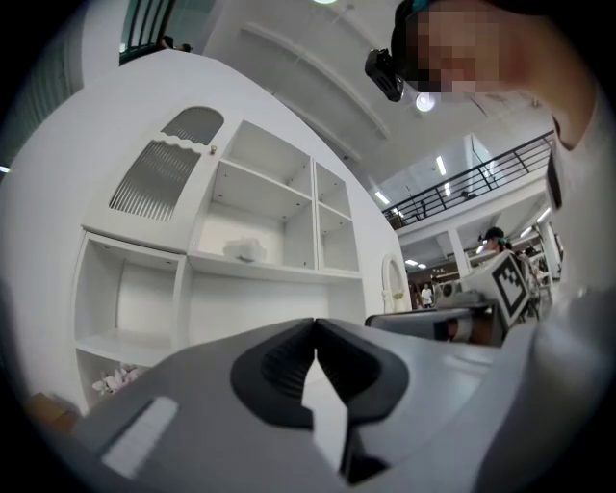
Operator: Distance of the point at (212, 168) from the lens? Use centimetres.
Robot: 35.5cm.
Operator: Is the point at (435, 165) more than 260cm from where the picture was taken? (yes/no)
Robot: Yes.
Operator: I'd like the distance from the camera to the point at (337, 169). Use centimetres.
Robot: 148.0cm.
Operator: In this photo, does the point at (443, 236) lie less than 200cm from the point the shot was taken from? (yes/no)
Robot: No.
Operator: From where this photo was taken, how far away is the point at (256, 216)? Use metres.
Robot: 0.687m.
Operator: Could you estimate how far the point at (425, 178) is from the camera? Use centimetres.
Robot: 470.9cm.
